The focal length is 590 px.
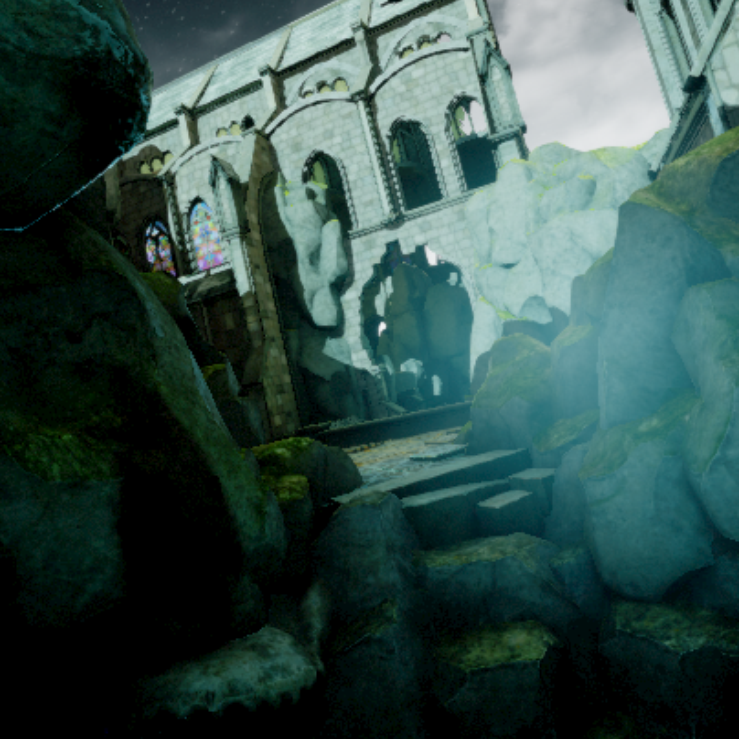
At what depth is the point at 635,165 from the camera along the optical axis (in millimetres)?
17347

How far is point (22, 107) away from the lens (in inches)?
211

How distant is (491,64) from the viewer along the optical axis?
20.5 metres

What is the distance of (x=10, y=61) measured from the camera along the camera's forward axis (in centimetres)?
511

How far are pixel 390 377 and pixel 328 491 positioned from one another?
1823 centimetres

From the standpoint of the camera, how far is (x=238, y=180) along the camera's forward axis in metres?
25.0

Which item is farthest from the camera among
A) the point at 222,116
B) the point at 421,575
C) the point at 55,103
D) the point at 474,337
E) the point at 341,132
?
the point at 222,116

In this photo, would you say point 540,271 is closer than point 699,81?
No

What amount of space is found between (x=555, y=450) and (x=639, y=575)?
2.59m

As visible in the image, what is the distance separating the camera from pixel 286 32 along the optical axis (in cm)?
3625

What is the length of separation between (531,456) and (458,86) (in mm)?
20426

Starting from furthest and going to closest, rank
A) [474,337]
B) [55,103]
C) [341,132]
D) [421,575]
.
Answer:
[341,132], [474,337], [421,575], [55,103]

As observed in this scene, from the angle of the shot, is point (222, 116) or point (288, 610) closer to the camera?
point (288, 610)

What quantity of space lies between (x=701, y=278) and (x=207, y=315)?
21121mm

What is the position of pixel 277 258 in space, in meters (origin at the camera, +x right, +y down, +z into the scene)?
(-4.40, -5.32, 27.09)

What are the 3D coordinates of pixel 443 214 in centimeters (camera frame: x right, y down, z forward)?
(331, -706, 2596)

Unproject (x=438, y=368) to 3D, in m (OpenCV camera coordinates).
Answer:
(4.72, -0.27, 41.47)

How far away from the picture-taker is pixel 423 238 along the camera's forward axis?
26345mm

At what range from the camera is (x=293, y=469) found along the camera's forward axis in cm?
1008

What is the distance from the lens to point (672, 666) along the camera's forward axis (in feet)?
23.8

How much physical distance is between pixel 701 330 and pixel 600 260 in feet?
10.2

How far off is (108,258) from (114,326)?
1029 millimetres

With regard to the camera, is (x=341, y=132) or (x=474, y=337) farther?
(x=341, y=132)
